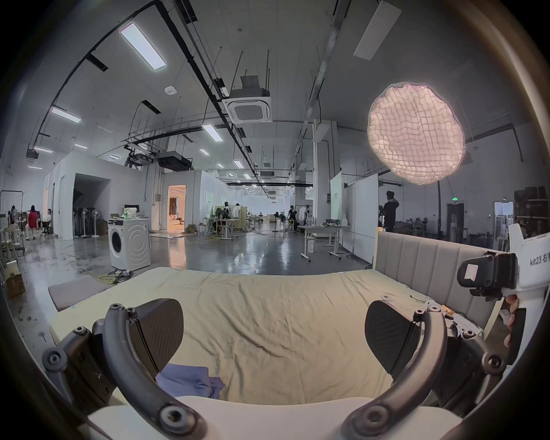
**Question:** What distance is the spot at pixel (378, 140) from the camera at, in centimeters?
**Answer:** 110.9 centimeters.

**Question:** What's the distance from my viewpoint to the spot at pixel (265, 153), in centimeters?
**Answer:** Roughly 840.6 centimeters.

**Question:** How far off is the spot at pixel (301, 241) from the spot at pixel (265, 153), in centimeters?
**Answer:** Close to 535.9 centimeters.

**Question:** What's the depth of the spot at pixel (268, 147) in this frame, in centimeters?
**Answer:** Roughly 822.1 centimeters from the viewpoint.

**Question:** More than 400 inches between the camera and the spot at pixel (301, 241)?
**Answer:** No.

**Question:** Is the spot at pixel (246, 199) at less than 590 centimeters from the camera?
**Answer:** No.

